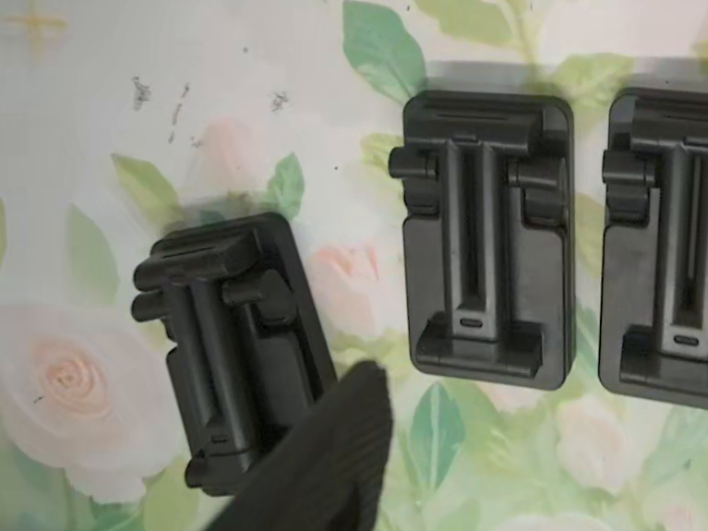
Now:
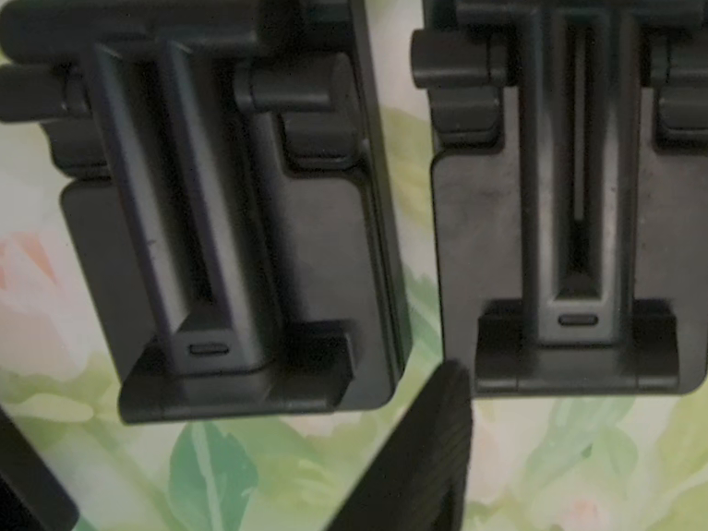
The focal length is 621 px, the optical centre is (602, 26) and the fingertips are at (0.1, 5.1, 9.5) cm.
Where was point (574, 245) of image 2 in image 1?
[687, 294]
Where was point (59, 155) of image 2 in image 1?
[407, 199]
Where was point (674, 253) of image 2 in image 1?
out of view
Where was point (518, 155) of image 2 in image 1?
[656, 230]
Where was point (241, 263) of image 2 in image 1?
[495, 274]
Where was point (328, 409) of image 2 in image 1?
[528, 379]
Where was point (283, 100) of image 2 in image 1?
[532, 181]
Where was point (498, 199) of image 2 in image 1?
[642, 257]
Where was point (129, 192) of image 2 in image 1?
[447, 222]
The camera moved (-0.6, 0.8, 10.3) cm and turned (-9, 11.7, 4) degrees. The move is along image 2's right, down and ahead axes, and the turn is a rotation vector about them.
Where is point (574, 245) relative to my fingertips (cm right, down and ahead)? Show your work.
Match in image 1: (687, 294)
Lens distortion: small, but non-square pixels can throw off triangulation
Depth by eye ≈ 14.9 cm
Right of the camera ≈ -0.7 cm
Down from the camera ≈ 4.9 cm
Offset = (right, down, depth) - fingertips = (-0.7, 4.9, 14.9) - (0.1, 5.1, 9.5) = (-0.8, -0.2, 5.4) cm
If I closed now, would that point be between the fingertips? no
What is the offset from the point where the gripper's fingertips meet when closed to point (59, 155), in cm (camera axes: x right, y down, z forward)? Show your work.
Match in image 1: (407, 199)
Lens distortion: small
With the camera's turn undone = (407, 199) rotated by (9, -11.7, -4) degrees = (276, 126)
Shift in x = 276 - 59 = 217 px
Pixels from centre = 276 - 602 = -326 px
Depth = (focal length * move right - pixels from centre * move ahead) / shift = (621 * (-0.6) - (-326) * 10.3) / 217 = (-372.6 - (-3357.8)) / 217 = 2985.2 / 217 = 13.8 cm
Right of the camera ≈ -12.1 cm
Down from the camera ≈ 2.7 cm
Offset = (right, down, depth) - fingertips = (-12.1, 2.7, 13.8) - (0.1, 5.1, 9.5) = (-12.2, -2.4, 4.3) cm
If I closed now, would that point be between the fingertips? no
